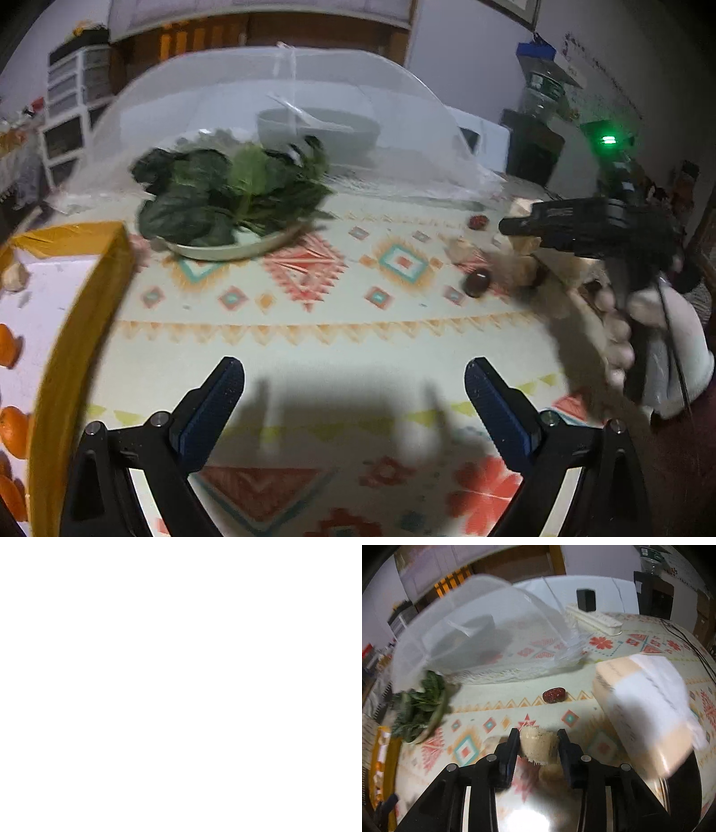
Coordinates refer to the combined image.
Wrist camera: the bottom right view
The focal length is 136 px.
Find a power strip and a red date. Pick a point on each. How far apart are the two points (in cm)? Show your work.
Power strip: pixel (594, 620), depth ≈ 27.7 cm
Red date: pixel (554, 695), depth ≈ 17.6 cm
Difference across the image ≈ 22.7 cm
Depth difference = 27.7 - 17.6 = 10.1 cm
Total distance = sqrt(difference across the image^2 + depth difference^2) = sqrt(22.7^2 + 10.1^2) = 24.8 cm
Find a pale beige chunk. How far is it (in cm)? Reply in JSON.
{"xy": [536, 743], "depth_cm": 9.9}
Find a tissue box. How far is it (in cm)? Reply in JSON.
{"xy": [644, 704], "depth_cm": 9.4}
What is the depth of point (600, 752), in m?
0.134
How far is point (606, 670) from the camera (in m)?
0.131
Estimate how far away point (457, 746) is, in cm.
17.7
